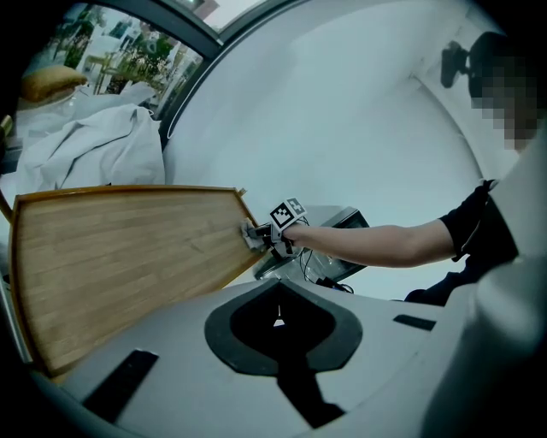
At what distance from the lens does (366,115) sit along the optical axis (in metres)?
0.866

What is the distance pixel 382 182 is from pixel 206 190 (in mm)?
1376

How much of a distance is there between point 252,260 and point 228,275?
10.4 centimetres

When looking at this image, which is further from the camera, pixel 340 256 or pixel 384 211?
pixel 384 211

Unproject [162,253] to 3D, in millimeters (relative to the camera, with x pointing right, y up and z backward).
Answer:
(-229, -75, -210)

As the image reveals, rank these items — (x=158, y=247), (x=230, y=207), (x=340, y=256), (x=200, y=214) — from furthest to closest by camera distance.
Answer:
(x=230, y=207)
(x=200, y=214)
(x=340, y=256)
(x=158, y=247)

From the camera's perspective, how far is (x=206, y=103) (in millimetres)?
346

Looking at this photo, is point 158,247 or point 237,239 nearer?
point 158,247

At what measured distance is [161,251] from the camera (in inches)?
8.23

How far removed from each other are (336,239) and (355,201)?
41.54 inches

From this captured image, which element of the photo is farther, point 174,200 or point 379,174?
point 379,174

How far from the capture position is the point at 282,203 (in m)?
0.334

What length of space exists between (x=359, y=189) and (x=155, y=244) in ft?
4.521

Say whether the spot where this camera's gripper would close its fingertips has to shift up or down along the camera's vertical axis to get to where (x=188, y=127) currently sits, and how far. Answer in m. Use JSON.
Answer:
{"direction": "up", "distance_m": 0.413}

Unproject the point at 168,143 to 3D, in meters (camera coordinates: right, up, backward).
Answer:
(-0.504, 0.351, -0.461)

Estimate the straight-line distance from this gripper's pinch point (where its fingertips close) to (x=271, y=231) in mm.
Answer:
244

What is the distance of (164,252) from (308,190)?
118.4cm

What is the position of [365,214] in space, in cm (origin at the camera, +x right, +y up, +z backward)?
(86.9, 2.6, -109.6)

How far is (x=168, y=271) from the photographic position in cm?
20.2

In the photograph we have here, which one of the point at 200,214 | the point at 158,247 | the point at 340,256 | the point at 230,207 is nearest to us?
the point at 158,247

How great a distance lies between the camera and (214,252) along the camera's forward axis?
309 millimetres

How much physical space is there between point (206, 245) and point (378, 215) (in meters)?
1.396

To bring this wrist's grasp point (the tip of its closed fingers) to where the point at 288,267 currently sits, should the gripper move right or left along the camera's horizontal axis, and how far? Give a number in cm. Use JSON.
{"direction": "right", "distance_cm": 10.7}

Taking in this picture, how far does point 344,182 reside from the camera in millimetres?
1097

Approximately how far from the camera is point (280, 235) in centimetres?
34.5

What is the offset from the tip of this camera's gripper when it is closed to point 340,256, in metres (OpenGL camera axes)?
(0.142, -0.036, -0.161)

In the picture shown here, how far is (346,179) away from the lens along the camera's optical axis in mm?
1083
